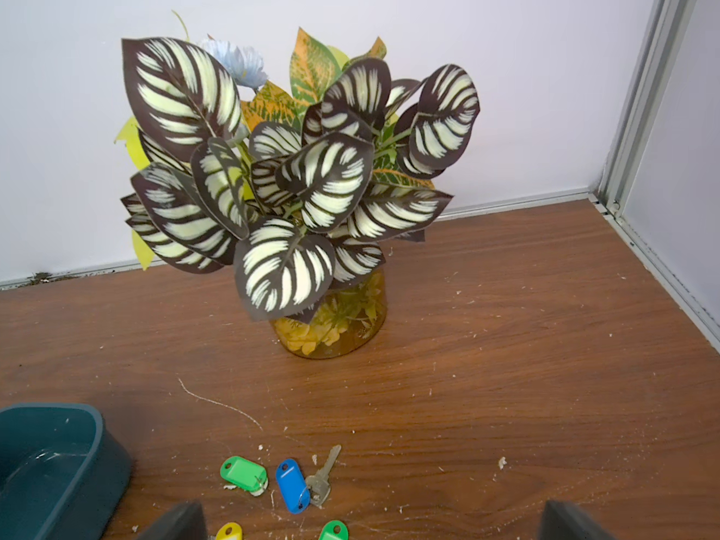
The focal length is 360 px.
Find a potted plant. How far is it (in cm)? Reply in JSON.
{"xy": [277, 182], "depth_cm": 20.9}
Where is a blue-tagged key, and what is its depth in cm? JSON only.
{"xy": [295, 490], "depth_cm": 32.6}
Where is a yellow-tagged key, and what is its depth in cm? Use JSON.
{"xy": [229, 536], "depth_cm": 31.0}
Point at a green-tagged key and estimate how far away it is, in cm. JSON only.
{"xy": [240, 472], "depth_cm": 34.5}
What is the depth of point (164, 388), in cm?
44.8
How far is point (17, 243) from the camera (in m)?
0.63
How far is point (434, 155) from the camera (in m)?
0.27
